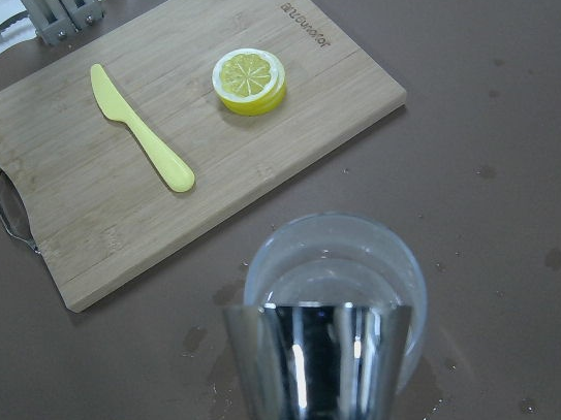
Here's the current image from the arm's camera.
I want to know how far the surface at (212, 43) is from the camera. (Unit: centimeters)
It's roughly 46.4 centimeters from the lens.
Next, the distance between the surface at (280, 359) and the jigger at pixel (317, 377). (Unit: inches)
I get 0.4 inches.
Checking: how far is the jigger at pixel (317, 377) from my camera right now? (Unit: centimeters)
It's about 10.5 centimeters away.
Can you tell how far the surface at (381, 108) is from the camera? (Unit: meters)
The camera is 0.419 meters from the surface at (381, 108).
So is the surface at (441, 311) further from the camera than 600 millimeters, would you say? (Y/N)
N
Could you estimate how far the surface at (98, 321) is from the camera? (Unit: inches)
14.6 inches from the camera.
